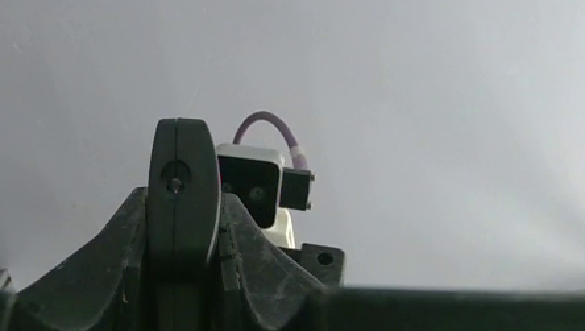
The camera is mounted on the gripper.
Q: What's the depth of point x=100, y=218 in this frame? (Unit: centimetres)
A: Its depth is about 77.8 centimetres.
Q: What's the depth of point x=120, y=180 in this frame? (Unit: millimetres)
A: The camera is 768 millimetres from point x=120, y=180.
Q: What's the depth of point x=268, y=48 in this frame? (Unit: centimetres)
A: 76.2 centimetres from the camera.
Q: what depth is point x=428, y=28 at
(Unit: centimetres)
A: Close to 80.4 centimetres.
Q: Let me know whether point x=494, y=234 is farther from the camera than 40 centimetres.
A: Yes
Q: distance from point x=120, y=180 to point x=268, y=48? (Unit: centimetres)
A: 27.2 centimetres
